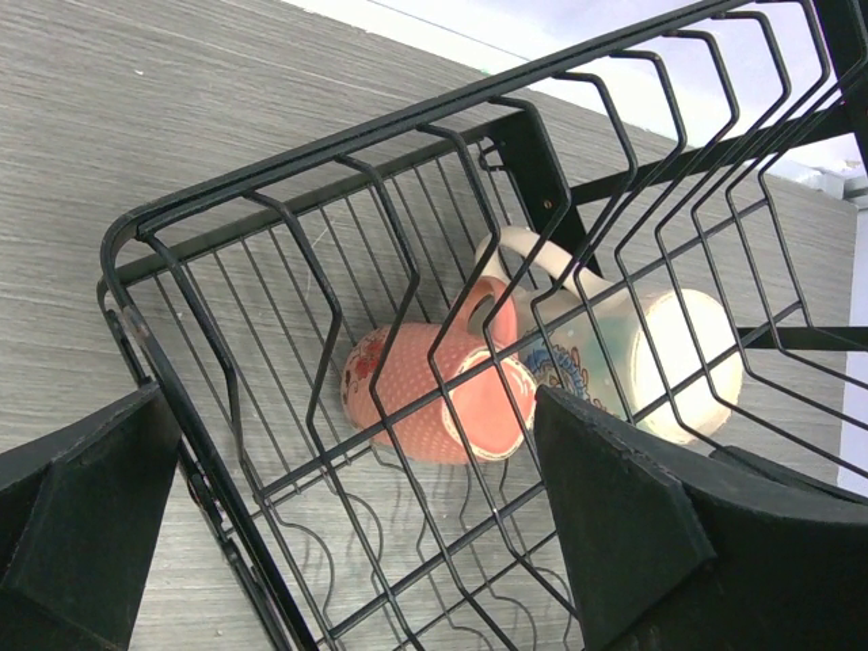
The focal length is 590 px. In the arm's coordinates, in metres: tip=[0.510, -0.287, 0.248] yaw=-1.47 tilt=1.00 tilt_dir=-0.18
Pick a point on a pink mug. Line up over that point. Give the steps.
Pink mug: at (430, 440)
Where the gripper would land: (214, 382)
Error right in the image ≈ 0.088 m
Error up in the image ≈ -0.027 m
Image right, in the arm's axes = (cos(yaw), sin(yaw)) = (cos(-1.47), sin(-1.47)) = (0.101, -0.995)
Image up, in the arm's axes = (-sin(yaw), cos(yaw)) = (0.995, 0.101)
Move = error right · image right + error up · image up = 0.088 · (0.101, -0.995) + (-0.027) · (0.995, 0.101) = (-0.018, -0.090) m
Target = tip + move = (0.510, -0.287) + (-0.018, -0.090) = (0.492, -0.377) m
Distance to move = √((-0.018)² + (-0.090)²) = 0.092 m
Lined up already (within 0.02 m)? 0.092 ≥ 0.02, so no
